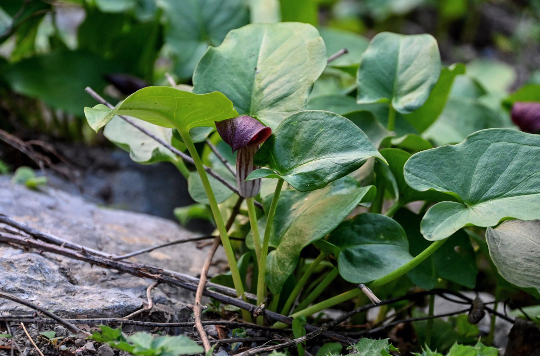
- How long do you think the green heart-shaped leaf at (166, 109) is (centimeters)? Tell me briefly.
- Maybe 10.4 centimeters.
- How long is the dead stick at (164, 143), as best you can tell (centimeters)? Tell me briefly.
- It's about 18.7 centimeters long.
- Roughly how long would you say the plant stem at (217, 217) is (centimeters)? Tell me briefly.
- Looks like 16.8 centimeters.
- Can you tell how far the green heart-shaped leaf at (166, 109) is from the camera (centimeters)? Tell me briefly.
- I'd say 44.9 centimeters.
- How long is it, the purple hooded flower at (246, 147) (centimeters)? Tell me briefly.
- Somewhere around 6.0 centimeters.
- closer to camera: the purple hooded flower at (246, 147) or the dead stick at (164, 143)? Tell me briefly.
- The purple hooded flower is nearer.
